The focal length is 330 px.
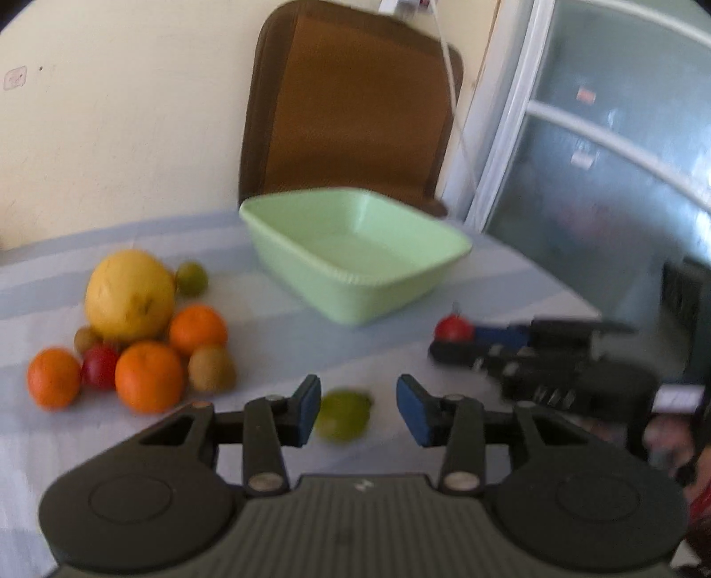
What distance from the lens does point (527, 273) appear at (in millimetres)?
410

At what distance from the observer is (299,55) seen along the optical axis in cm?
30.9

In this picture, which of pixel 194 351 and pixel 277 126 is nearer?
pixel 194 351

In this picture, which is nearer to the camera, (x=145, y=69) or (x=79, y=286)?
(x=79, y=286)

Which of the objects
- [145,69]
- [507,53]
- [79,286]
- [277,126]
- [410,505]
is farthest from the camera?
[507,53]

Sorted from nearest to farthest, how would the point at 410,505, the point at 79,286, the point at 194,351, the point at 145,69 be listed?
the point at 410,505 < the point at 194,351 < the point at 79,286 < the point at 145,69

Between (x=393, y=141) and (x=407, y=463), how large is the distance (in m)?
0.463

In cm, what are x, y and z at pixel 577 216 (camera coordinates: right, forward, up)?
(35.9, 45.9, 14.8)

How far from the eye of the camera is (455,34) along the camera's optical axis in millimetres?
405

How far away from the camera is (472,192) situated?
1.965 feet

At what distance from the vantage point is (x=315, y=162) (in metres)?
0.428

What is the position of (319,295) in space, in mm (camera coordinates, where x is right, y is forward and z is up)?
(-31, 234, 7)

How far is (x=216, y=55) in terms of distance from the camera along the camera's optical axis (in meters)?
0.275

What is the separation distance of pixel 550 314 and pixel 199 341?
347 millimetres

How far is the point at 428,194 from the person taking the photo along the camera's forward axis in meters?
0.599

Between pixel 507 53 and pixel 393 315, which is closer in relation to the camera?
pixel 393 315

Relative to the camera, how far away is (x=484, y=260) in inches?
16.08

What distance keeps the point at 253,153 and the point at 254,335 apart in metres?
0.269

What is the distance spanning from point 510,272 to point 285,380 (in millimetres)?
326

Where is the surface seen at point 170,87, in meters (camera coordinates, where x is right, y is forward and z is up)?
(-0.222, 0.270, 0.249)

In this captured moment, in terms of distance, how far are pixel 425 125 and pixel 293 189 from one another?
24.9 centimetres

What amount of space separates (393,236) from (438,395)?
0.193 meters

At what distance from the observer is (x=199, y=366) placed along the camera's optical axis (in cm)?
15.7
